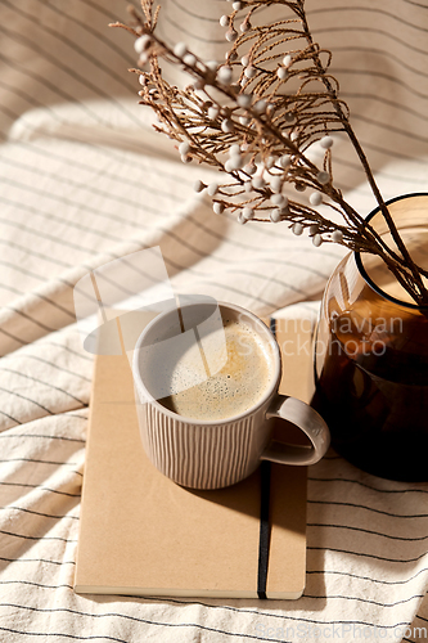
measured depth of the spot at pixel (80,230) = 78 centimeters
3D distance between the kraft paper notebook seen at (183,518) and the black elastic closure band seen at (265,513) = 5 centimeters
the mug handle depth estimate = 55 centimeters
